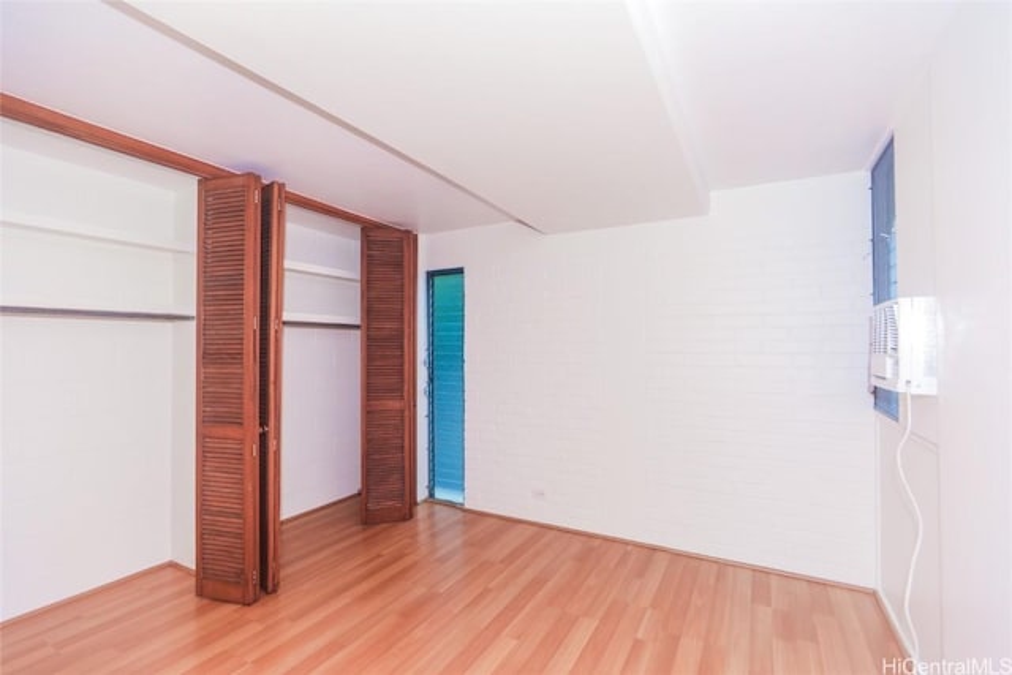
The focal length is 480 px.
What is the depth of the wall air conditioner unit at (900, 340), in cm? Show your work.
Edges: (904, 297), (904, 394)
Real span ≈ 35.7 cm
Span in pixels = 394 - 297 = 97 px
Depth = focal length × real span / span in pixels = 480 × 35.7 / 97 = 176.7 cm
